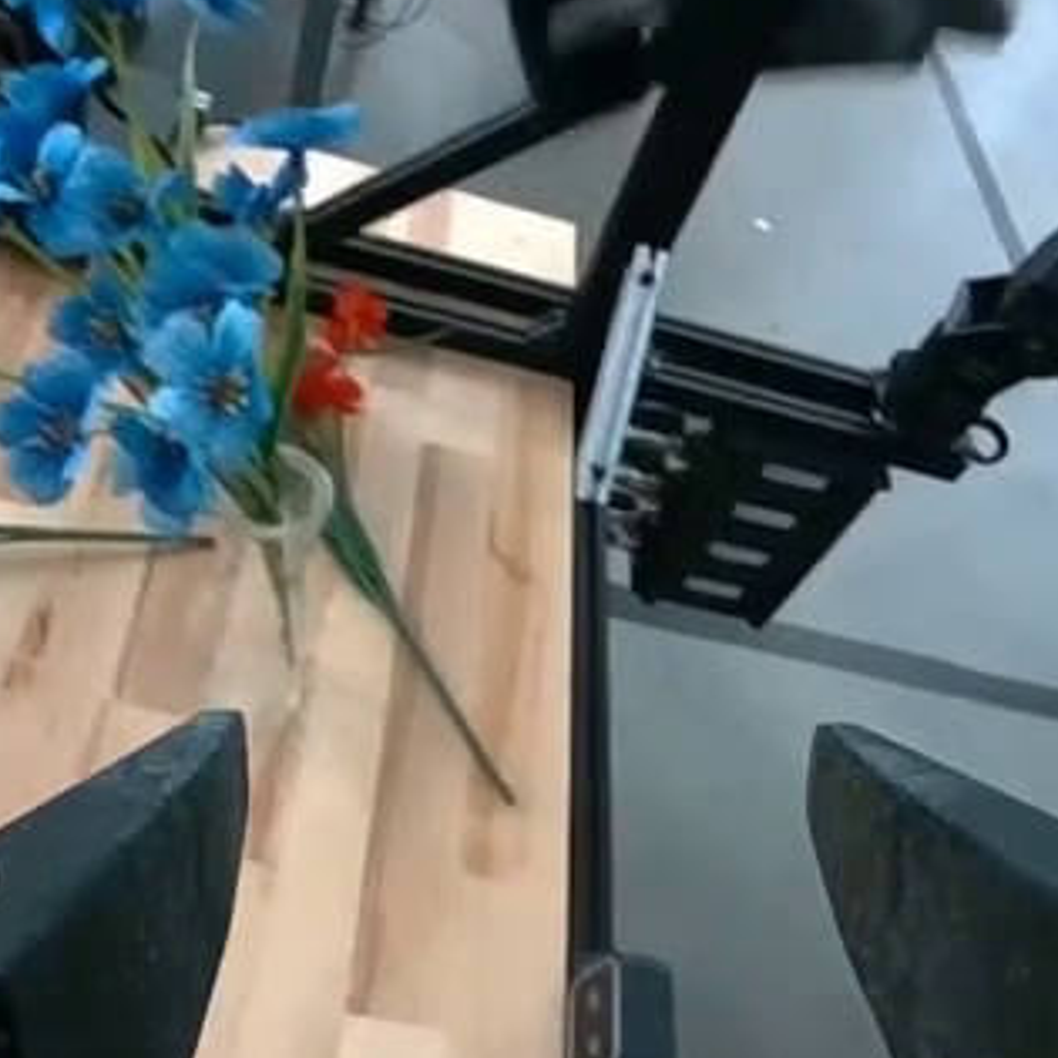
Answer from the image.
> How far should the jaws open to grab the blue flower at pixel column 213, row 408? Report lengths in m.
0.024
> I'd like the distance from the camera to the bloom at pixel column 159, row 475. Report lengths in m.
0.256
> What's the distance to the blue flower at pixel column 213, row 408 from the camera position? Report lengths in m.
0.245
